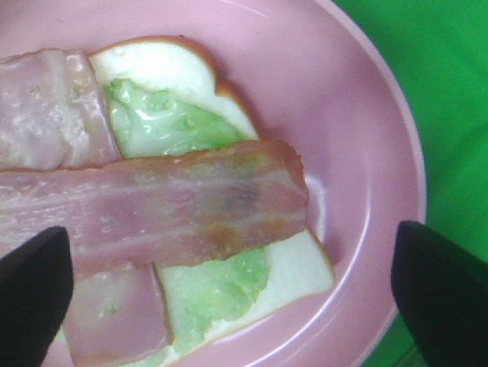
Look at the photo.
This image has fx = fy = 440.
How far vertically does the white bread slice located at column 169, row 62 sit from the gripper's forward line, in the gripper's own frame in cm? Round it. Use a full sentence.
Answer:
The TCP, moving up or down in the tool frame to center on the white bread slice located at column 169, row 62, needs to go 4 cm up.
Forward distance along the approach axis, fingertips to the white bread slice located at column 169, row 62 in cm? Round it. Use a full sentence.
Answer:
The approach depth from the fingertips to the white bread slice located at column 169, row 62 is about 6 cm.
Tell me the sideways distance I'd have to cover to line up with the white bread slice located at column 169, row 62. In cm, please. Round it. Use a full sentence.
Answer:
The side offset from the fingertips to the white bread slice located at column 169, row 62 works out to 2 cm to the left.
